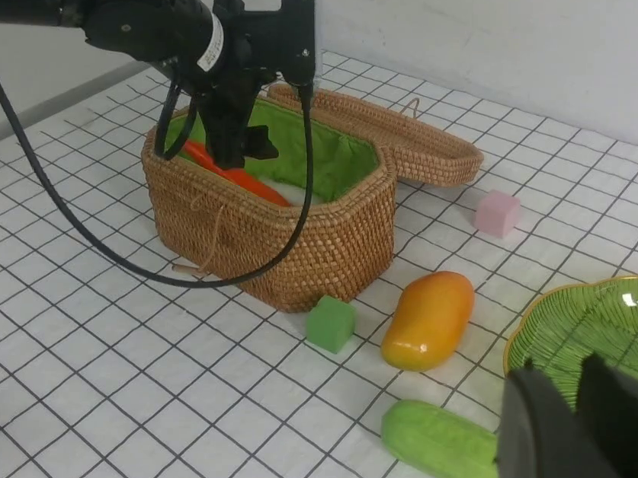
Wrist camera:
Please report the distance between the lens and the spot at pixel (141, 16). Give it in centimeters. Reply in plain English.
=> About 43.6 centimeters from the camera.
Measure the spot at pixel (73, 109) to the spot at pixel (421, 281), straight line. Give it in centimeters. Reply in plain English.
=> About 67.3 centimeters.
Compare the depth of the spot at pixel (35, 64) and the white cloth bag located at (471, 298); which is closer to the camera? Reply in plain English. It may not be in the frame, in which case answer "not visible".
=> not visible
